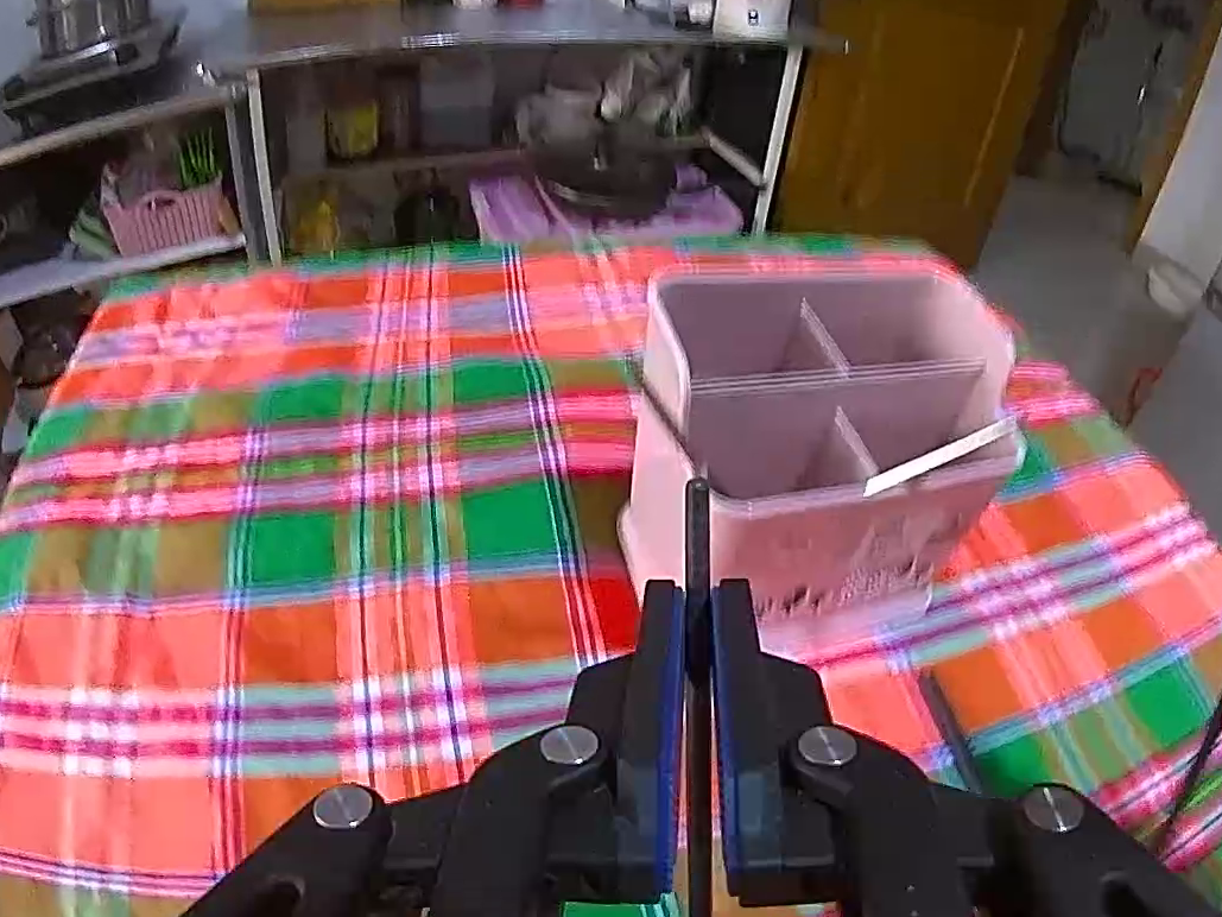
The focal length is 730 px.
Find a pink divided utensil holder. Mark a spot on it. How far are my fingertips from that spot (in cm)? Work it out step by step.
Where the fingertips would meet: pixel (700, 602), depth: about 13.1 cm
Pink divided utensil holder: pixel (799, 387), depth: about 27.7 cm
Ahead = object depth - fingertip depth = 27.7 - 13.1 = 14.6 cm
Right of the fingertips: about 3.7 cm
Down from the fingertips: about -4.4 cm
Straight-line distance = sqrt(ahead^2 + right^2 + down^2) = sqrt(14.6^2 + 3.7^2 + (-4.4)^2) = 15.7 cm
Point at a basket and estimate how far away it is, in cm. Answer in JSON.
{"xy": [165, 221], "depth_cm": 94.3}
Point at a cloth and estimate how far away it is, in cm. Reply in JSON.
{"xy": [304, 537], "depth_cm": 31.6}
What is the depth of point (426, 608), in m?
0.30
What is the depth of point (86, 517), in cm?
28.8
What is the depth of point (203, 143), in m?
0.95
